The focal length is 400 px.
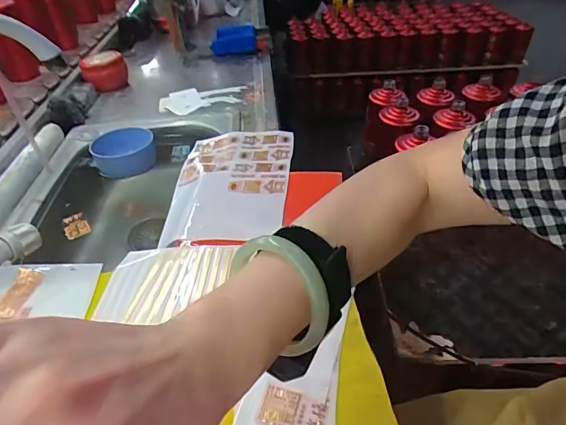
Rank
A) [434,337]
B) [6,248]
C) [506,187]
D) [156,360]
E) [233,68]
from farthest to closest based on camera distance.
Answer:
[233,68], [434,337], [6,248], [506,187], [156,360]

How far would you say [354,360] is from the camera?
371mm

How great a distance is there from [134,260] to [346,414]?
0.324m

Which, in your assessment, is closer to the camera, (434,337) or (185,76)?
(434,337)

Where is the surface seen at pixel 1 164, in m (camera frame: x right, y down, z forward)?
(-0.468, -0.080, 0.665)

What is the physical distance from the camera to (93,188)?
73.2 centimetres

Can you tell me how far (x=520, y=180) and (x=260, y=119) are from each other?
0.625 m

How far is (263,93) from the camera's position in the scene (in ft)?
3.022

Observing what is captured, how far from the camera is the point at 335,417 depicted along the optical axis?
0.337 metres

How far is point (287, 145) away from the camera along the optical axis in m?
0.705

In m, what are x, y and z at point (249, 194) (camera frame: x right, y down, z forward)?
(-0.049, -0.027, 0.596)

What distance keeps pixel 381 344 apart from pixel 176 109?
64.6cm

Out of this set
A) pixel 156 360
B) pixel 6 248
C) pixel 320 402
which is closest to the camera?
pixel 156 360

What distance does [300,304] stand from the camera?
225 mm

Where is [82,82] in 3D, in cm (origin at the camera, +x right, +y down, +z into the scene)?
(-48.3, -31.3, 96.5)

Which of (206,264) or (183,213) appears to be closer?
(206,264)

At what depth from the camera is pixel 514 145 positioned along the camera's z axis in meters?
0.237

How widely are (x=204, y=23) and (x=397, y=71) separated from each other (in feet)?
4.548

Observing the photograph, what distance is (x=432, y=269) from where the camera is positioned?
2.301 ft

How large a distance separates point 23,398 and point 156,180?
0.662 metres

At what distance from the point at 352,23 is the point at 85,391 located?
2.703 metres

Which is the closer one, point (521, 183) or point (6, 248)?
point (521, 183)

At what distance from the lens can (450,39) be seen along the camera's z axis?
2545 millimetres
